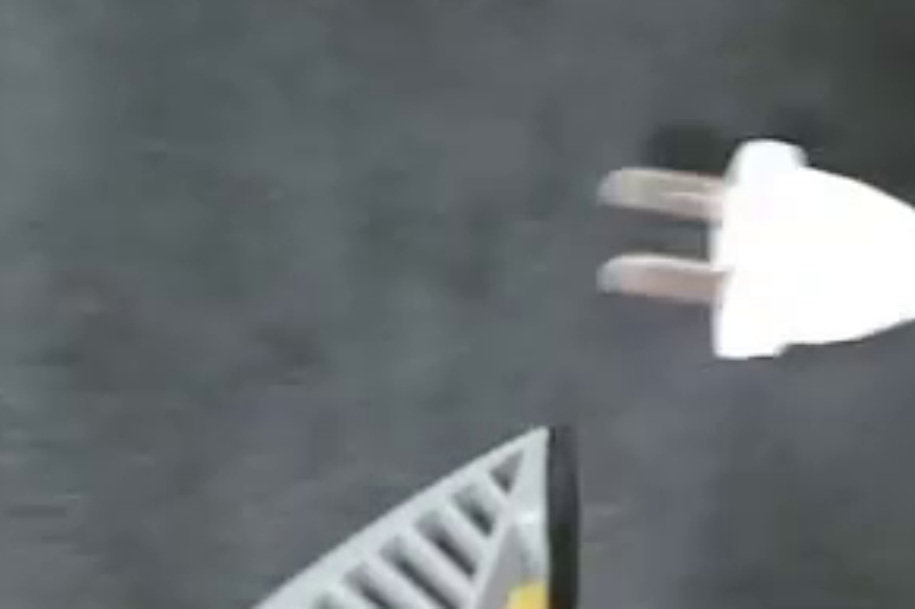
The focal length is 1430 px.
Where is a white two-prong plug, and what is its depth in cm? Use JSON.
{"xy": [834, 257], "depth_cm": 16.7}
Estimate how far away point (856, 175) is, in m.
0.18
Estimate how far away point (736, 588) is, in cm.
19.6
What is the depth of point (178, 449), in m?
0.19
